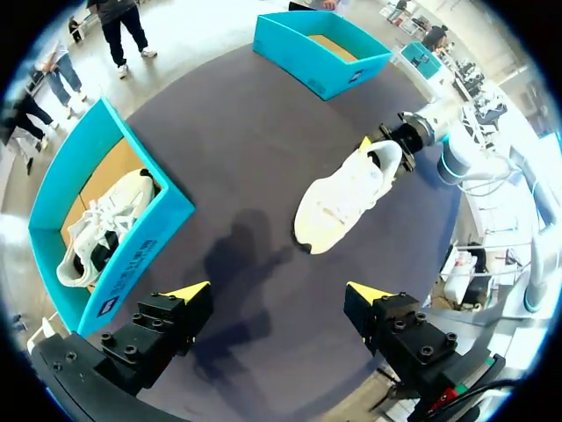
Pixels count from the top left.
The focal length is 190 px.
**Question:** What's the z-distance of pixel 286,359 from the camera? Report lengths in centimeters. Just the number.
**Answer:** 31.8

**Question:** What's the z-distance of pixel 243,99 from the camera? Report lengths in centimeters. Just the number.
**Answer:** 37.0

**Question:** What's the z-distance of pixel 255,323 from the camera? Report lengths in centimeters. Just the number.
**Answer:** 31.7

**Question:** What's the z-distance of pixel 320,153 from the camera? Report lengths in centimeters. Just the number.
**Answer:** 38.9

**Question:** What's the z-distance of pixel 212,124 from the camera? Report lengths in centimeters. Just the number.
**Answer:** 34.9

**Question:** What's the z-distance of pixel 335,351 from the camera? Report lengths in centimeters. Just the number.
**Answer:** 34.0

